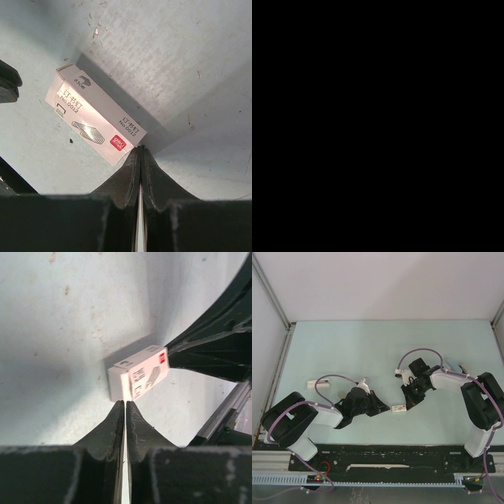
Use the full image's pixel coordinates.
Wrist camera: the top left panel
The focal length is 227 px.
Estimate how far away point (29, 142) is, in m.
0.201
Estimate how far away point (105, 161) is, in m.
0.173
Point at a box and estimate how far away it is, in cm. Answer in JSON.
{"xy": [94, 120], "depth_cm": 13.0}
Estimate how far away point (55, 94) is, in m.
0.132
